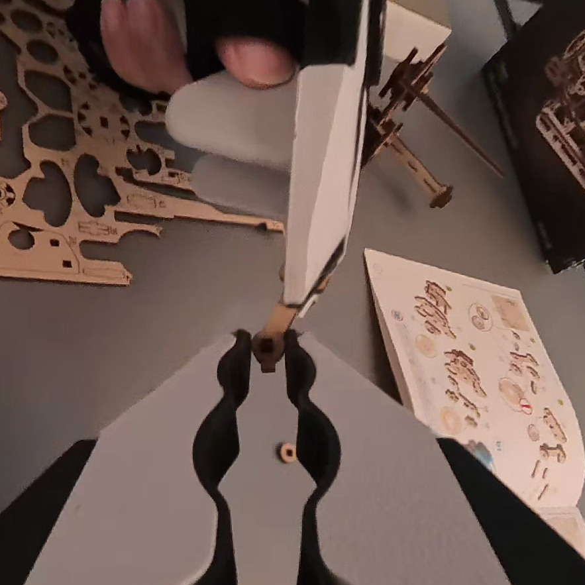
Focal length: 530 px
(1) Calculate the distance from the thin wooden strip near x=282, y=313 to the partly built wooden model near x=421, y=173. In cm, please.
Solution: It's about 22.0 cm.
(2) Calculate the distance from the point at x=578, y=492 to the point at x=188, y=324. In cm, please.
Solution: It's about 25.9 cm.
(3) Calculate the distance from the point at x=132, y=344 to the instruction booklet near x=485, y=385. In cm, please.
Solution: It's about 19.9 cm.
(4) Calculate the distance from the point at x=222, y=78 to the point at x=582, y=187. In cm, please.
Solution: It's about 32.6 cm.
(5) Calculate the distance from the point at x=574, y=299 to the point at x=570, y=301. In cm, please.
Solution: It's about 0.5 cm.
